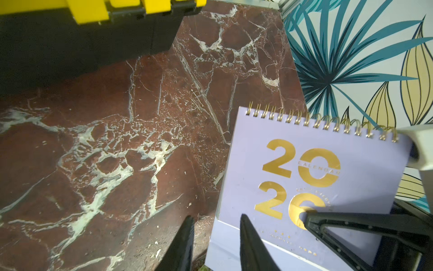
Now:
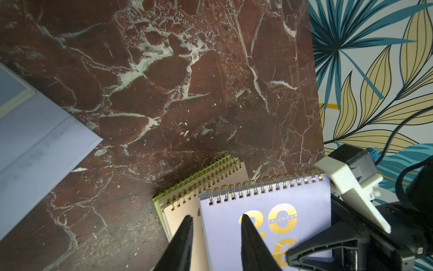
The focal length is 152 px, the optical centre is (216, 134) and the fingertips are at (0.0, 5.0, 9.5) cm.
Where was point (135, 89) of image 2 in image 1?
[90, 232]
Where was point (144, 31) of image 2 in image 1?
[96, 163]
